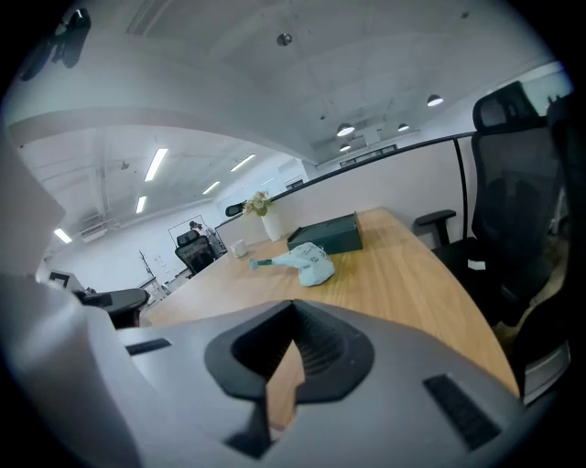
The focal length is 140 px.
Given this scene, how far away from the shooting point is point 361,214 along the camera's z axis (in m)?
0.668

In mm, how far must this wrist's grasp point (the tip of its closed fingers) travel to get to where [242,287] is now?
408

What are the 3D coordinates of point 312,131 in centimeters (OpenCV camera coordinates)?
(74.3, -367.0, 440.8)

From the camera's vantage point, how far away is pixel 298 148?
12.621ft

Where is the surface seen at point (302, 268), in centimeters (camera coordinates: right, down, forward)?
(2.4, 9.1, 31.9)

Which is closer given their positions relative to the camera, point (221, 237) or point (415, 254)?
point (415, 254)

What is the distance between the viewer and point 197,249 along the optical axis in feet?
5.766

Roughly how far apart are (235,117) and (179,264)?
5484 mm

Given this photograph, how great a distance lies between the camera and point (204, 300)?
17.58 inches

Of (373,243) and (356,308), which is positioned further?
(373,243)

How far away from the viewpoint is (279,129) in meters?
2.820

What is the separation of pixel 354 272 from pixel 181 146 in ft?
14.230

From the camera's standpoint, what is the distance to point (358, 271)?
0.968ft

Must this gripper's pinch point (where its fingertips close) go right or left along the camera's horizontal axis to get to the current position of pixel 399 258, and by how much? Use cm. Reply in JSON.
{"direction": "right", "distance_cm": 25.4}

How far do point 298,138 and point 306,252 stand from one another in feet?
15.983

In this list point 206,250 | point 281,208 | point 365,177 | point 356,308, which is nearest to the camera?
point 356,308

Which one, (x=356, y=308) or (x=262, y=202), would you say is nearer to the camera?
(x=356, y=308)

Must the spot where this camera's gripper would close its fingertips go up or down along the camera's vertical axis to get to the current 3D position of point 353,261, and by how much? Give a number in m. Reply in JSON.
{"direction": "down", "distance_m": 0.030}

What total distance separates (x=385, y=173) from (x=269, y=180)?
506.2 cm

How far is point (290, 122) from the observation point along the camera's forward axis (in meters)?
3.622

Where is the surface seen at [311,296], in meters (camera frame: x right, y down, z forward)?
(0.043, 0.147, 0.285)

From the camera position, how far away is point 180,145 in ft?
8.352

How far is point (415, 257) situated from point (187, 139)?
4256 mm

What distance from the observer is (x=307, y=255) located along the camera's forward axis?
33.9 cm

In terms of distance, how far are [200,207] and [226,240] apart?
5470 mm

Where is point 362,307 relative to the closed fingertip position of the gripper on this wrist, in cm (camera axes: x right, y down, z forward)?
(12.7, 8.1, 9.8)

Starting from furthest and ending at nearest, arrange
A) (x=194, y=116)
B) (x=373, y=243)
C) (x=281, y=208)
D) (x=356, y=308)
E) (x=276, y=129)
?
1. (x=276, y=129)
2. (x=194, y=116)
3. (x=281, y=208)
4. (x=373, y=243)
5. (x=356, y=308)
